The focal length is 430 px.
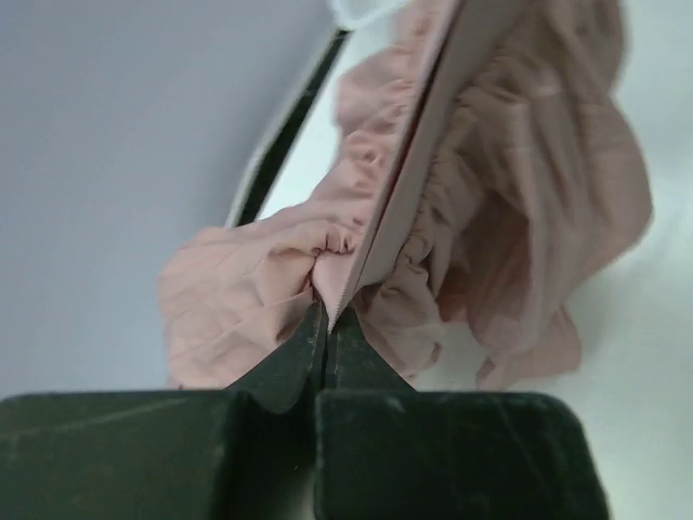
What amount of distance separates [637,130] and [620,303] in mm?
176

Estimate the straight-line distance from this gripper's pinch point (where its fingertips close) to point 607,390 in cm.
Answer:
33.5

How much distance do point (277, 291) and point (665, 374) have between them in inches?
14.24

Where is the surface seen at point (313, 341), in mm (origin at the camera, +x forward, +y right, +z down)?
(106, -9, 19)

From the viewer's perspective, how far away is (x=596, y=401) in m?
0.373

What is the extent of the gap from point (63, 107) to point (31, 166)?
0.077 m

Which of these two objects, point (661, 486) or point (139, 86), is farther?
point (139, 86)

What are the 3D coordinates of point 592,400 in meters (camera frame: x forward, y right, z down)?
(0.374, 0.217, 0.120)

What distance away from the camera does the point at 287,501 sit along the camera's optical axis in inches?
2.48

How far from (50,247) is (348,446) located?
619 mm

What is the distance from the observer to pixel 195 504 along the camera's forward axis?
3.0cm

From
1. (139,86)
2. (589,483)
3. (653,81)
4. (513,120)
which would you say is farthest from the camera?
(139,86)

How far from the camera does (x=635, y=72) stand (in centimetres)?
43.2

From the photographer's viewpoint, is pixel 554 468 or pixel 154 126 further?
pixel 154 126

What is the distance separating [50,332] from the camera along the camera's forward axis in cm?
54.8

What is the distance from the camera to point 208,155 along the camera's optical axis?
26.28 inches

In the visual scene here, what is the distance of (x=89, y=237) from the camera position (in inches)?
21.92

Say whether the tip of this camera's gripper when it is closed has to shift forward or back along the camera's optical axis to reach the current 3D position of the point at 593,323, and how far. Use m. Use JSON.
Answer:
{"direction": "forward", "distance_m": 0.241}

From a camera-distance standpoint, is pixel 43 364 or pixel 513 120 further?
pixel 43 364

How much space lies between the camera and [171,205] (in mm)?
643

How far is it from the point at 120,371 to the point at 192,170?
1.069ft

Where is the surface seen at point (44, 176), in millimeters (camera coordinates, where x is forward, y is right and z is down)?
(496, -360, -106)

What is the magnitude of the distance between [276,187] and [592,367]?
1.623 feet

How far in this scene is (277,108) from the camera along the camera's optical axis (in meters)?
0.742

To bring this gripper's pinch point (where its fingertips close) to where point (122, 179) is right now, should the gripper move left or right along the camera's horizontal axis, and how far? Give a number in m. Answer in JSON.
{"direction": "left", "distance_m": 0.301}

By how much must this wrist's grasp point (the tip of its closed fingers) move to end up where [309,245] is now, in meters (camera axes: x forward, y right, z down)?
(0.001, -0.008, -0.024)

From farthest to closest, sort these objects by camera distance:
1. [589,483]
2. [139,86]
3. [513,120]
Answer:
1. [139,86]
2. [513,120]
3. [589,483]
